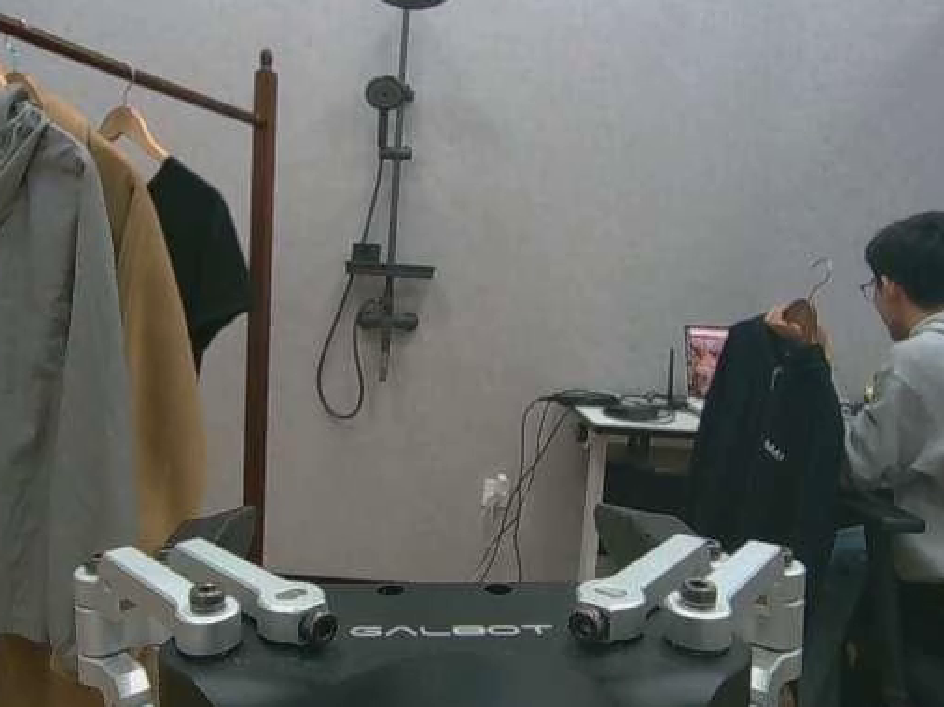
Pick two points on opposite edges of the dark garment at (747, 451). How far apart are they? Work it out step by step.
Real span ≈ 29.8 cm
Opposite edges: (695, 441), (840, 470)
Span in pixels = √((840 - 695)² + (470 - 441)²) = 148 px
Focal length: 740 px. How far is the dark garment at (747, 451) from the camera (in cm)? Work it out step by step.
Depth = focal length × real span / span in pixels = 740 × 29.8 / 148 = 149.0 cm
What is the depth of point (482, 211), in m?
2.419
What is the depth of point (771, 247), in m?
2.397
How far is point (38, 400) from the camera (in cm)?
91.3
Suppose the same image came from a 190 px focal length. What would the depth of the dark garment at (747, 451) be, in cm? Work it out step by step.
Depth = focal length × real span / span in pixels = 190 × 29.8 / 148 = 38.3 cm
